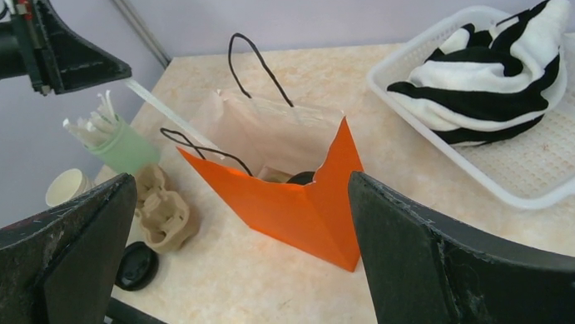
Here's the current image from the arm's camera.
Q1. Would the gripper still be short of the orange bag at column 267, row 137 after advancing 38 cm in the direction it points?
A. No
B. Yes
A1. A.

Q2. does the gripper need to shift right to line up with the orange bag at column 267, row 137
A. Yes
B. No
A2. A.

